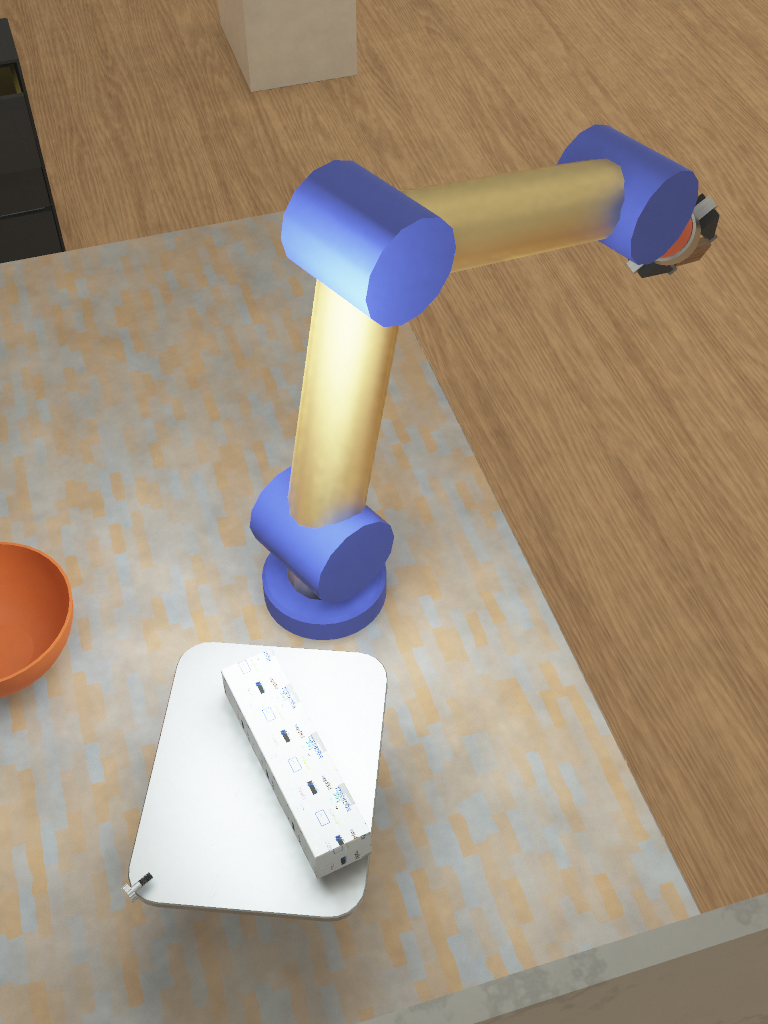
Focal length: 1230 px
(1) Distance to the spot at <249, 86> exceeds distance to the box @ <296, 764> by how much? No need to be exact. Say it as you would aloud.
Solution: Two hundred fifty-seven centimetres
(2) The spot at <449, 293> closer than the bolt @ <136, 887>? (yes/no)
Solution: No
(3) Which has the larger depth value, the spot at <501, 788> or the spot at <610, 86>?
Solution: The spot at <610, 86>
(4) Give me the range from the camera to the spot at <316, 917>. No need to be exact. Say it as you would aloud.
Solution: Ninety-three centimetres
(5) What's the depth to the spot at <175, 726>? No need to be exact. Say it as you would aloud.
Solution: One hundred three centimetres
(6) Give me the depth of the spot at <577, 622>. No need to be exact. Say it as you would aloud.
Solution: Two hundred thirty-one centimetres
